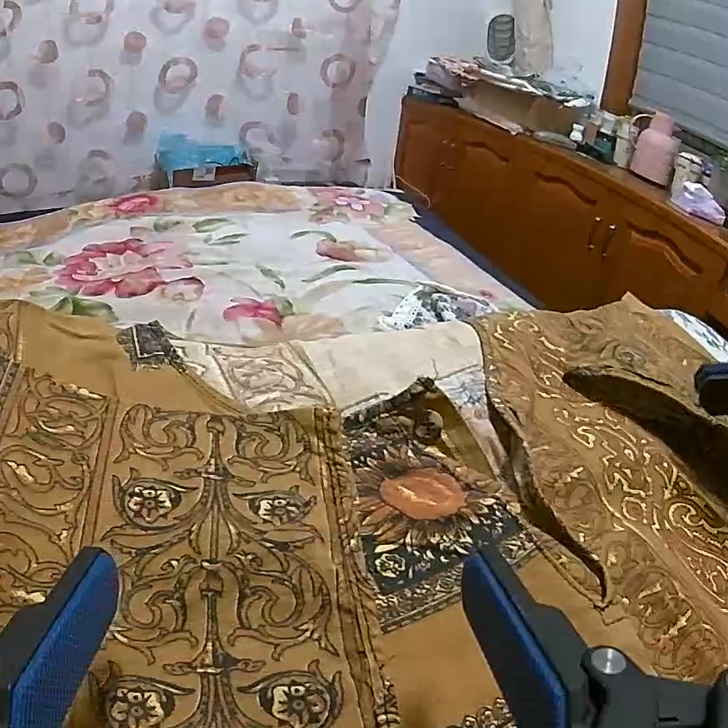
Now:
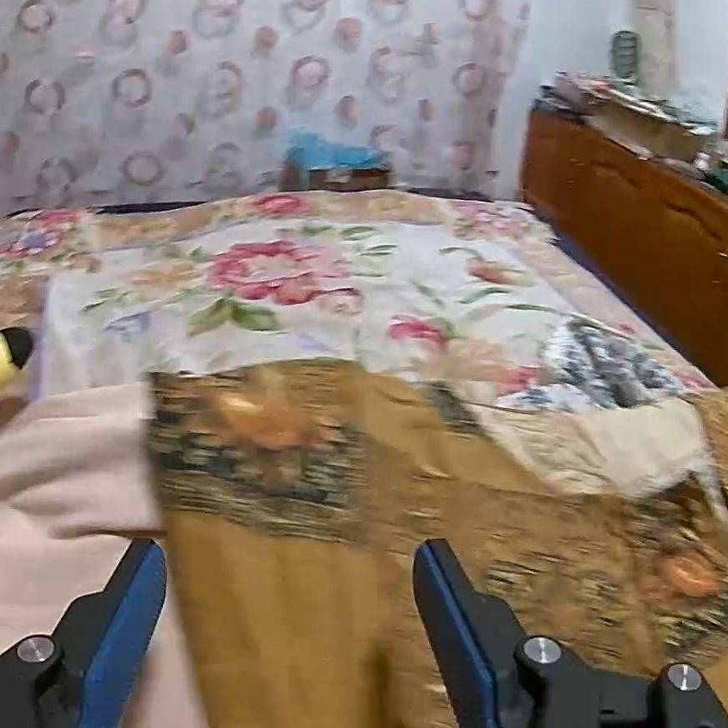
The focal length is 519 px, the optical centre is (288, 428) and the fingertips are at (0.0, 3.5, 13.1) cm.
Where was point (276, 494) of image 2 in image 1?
out of view
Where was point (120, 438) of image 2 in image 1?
out of view
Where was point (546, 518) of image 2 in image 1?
[222, 437]
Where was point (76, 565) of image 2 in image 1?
out of view
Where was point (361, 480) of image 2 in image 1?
out of view
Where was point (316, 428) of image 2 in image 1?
out of view
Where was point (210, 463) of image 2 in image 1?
out of view
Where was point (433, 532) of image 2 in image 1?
[64, 446]
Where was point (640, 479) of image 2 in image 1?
[371, 396]
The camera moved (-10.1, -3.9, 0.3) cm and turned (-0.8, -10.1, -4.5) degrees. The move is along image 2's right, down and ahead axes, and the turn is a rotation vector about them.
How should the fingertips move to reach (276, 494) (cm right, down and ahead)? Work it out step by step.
Same point in image 1: out of view, so can't triangulate
Depth by eye ≈ 15.8 cm
Right of the camera = (x - centre x) · depth / focal length = (276 - 288) · 15.8 / 519 = -0.4 cm
Down from the camera = (y - centre y) · depth / focal length = (494 - 428) · 15.8 / 519 = 2.0 cm
Offset = (right, down, depth) - fingertips = (-0.4, 2.0, 15.8) - (0.0, 3.5, 13.1) = (-0.4, -1.5, 2.7) cm
Is that point where the fingertips would close? no
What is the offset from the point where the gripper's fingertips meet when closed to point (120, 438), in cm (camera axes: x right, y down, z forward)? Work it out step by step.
Same point in image 1: out of view, so can't triangulate
Depth by eye ≈ 17.4 cm
Right of the camera ≈ -5.9 cm
Down from the camera ≈ 0.4 cm
Offset = (right, down, depth) - fingertips = (-5.9, 0.4, 17.4) - (0.0, 3.5, 13.1) = (-5.9, -3.1, 4.3) cm
Is that point where the fingertips would close? no
